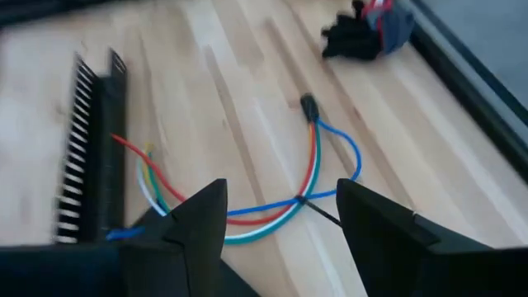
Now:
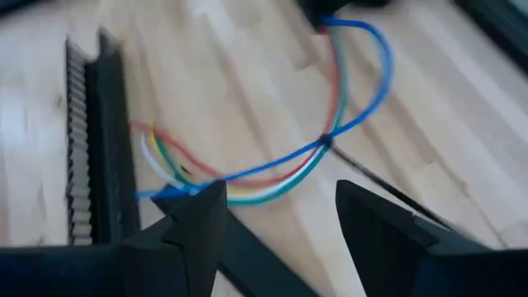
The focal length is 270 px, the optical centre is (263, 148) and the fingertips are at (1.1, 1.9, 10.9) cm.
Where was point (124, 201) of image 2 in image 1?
[111, 220]
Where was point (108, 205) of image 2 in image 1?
[97, 218]
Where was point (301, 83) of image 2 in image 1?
[290, 126]
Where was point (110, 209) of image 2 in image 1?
[98, 222]
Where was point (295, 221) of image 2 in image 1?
[276, 257]
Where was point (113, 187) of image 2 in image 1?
[103, 202]
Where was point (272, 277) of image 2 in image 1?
out of view
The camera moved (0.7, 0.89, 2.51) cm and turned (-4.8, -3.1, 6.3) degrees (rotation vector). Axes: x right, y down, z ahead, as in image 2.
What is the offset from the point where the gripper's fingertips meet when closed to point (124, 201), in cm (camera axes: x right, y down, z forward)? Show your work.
Match in image 1: (111, 220)
Lens distortion: small
Without the rotation = (111, 220) rotated by (4.8, 3.1, -6.3) degrees = (140, 209)
Disparity in x = 140 - 124 = 16 px
Pixels from centre = 140 - 263 = -123 px
Depth = (focal length · move right - pixels from centre · move ahead) / disparity = (270 · 0.7 - (-123) · 2.51) / 16 = (189 - (-308.73)) / 16 = 497.73 / 16 = 31.1 cm
Right of the camera ≈ -16.2 cm
Down from the camera ≈ 6.2 cm
Offset = (right, down, depth) - fingertips = (-16.2, 6.2, 31.1) - (1.1, 1.9, 10.9) = (-17.3, 4.3, 20.2) cm
Between the fingers? no
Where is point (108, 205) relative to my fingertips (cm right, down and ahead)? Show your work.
Match in image 1: (97, 218)
Lens distortion: small
Without the rotation = (97, 218) rotated by (4.8, 3.1, -6.3) degrees = (126, 209)
Disparity in x = 126 - 108 = 18 px
Pixels from centre = 126 - 263 = -137 px
Depth = (focal length · move right - pixels from centre · move ahead) / disparity = (270 · 0.7 - (-137) · 2.51) / 18 = (189 - (-343.87)) / 18 = 532.87 / 18 = 29.6 cm
Right of the camera ≈ -17.1 cm
Down from the camera ≈ 6.4 cm
Offset = (right, down, depth) - fingertips = (-17.1, 6.4, 29.6) - (1.1, 1.9, 10.9) = (-18.2, 4.5, 18.7) cm
Between the fingers? no
